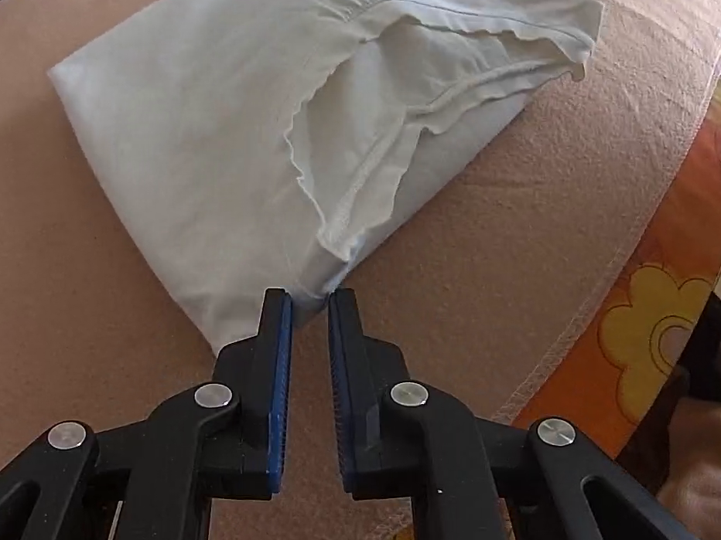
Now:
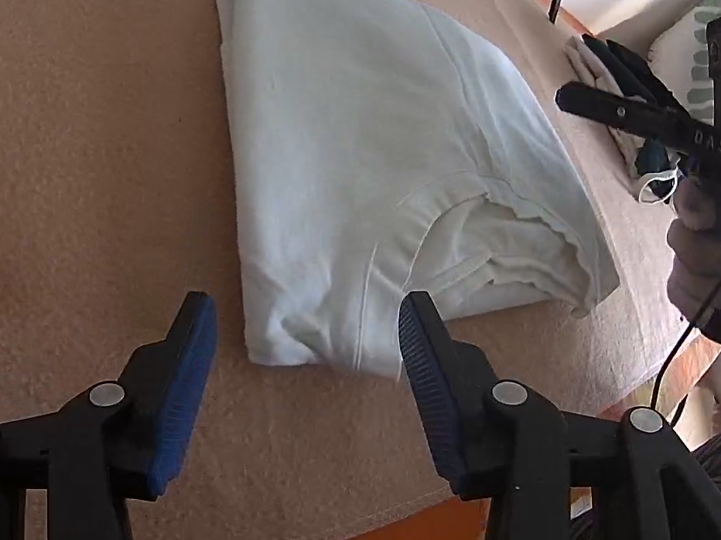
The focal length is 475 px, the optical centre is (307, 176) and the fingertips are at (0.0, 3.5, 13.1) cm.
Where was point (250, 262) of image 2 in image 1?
[179, 297]
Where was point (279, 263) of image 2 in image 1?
[193, 274]
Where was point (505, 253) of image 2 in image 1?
[429, 97]
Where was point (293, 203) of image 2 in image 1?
[179, 219]
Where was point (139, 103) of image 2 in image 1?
[59, 251]
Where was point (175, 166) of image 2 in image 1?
[107, 276]
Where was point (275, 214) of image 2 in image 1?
[168, 242]
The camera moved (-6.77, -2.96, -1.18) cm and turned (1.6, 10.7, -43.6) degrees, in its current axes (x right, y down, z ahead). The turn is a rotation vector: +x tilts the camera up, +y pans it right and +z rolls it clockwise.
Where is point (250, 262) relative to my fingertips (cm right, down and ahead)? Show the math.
In image 1: (179, 297)
Lens distortion: small
Corrected for the turn = (179, 297) rotated by (-1.6, -10.7, 43.6) degrees = (26, 154)
Parallax in x = 26 - 250 = -224 px
Pixels from centre = 26 - 307 = -281 px
Depth = (focal length · move right - pixels from centre · move ahead) / parallax = (475 · (-6.77) - (-281) · (-1.18)) / (-224) = (-3215.75 - 331.58) / (-224) = -3547.33 / (-224) = 15.8 cm
Right of the camera = (x - centre x) · depth / focal length = (250 - 307) · 15.8 / 475 = -1.9 cm
Down from the camera = (y - centre y) · depth / focal length = (262 - 176) · 15.8 / 475 = 2.9 cm
Offset = (right, down, depth) - fingertips = (-1.9, 2.9, 15.8) - (0.0, 3.5, 13.1) = (-1.9, -0.6, 2.7) cm
Would closing now pinch that exact spot? no
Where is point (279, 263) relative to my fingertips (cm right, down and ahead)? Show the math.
In image 1: (193, 274)
Lens distortion: small
Corrected for the turn = (193, 274) rotated by (-1.6, -10.7, 43.6) degrees = (56, 146)
Parallax in x = 56 - 279 = -223 px
Pixels from centre = 56 - 307 = -251 px
Depth = (focal length · move right - pixels from centre · move ahead) / parallax = (475 · (-6.77) - (-251) · (-1.18)) / (-223) = (-3215.75 - 296.18) / (-223) = -3511.93 / (-223) = 15.7 cm
Right of the camera = (x - centre x) · depth / focal length = (279 - 307) · 15.7 / 475 = -0.9 cm
Down from the camera = (y - centre y) · depth / focal length = (263 - 176) · 15.7 / 475 = 2.9 cm
Offset = (right, down, depth) - fingertips = (-0.9, 2.9, 15.7) - (0.0, 3.5, 13.1) = (-0.9, -0.6, 2.6) cm
Would closing now pinch that exact spot? no
